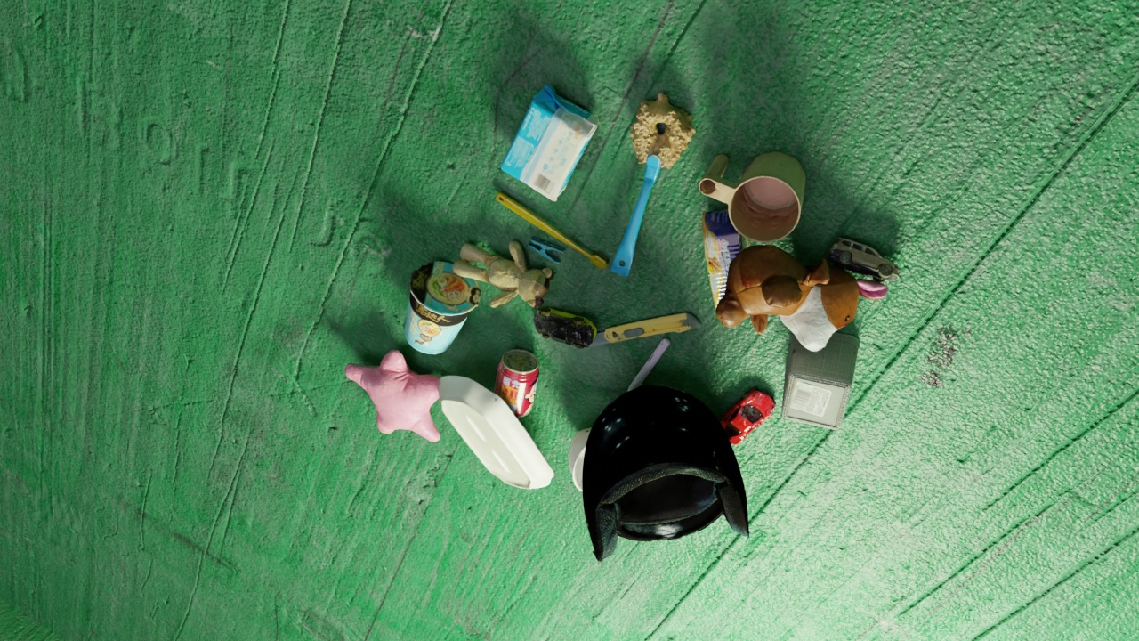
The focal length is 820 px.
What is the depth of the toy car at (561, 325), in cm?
124.4
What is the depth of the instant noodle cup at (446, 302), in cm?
127.5
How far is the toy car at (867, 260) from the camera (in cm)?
103.3
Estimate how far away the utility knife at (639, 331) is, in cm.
122.1
